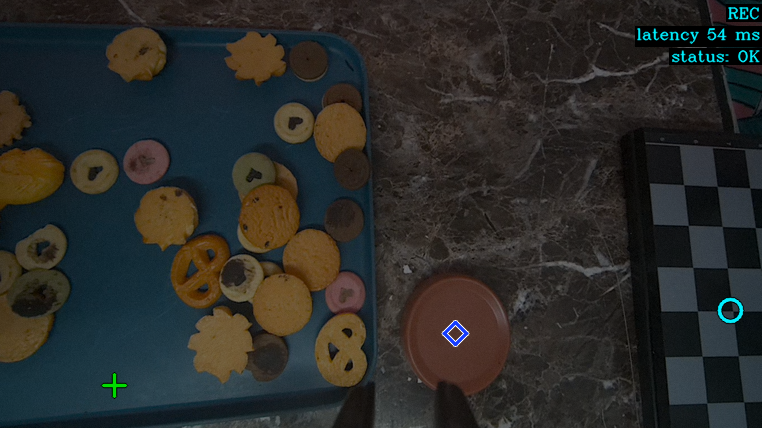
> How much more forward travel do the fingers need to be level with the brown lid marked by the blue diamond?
about 14.4 cm
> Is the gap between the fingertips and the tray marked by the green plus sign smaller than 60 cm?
yes
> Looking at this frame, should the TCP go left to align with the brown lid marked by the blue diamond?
no
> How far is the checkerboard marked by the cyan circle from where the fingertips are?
about 33.5 cm
